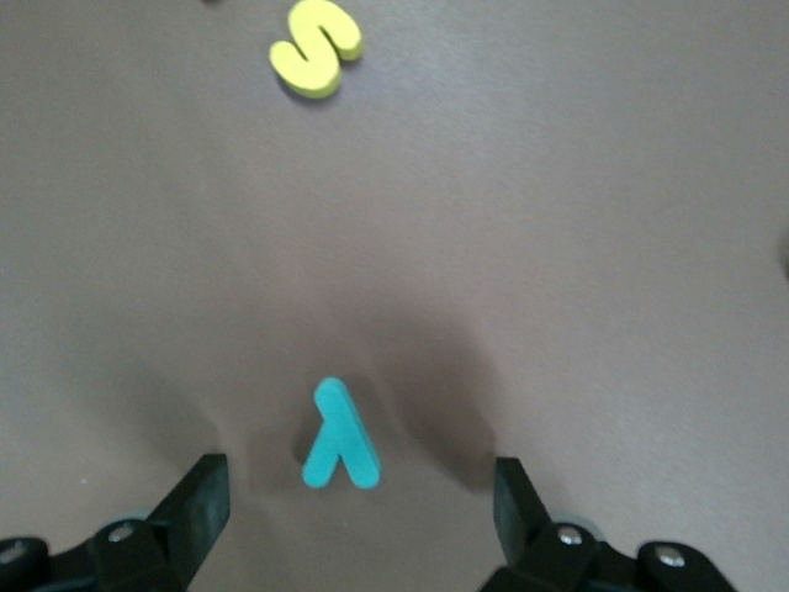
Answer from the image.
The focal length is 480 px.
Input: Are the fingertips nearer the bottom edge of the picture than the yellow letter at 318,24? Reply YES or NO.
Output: YES.
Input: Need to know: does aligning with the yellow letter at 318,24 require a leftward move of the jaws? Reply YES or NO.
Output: YES.
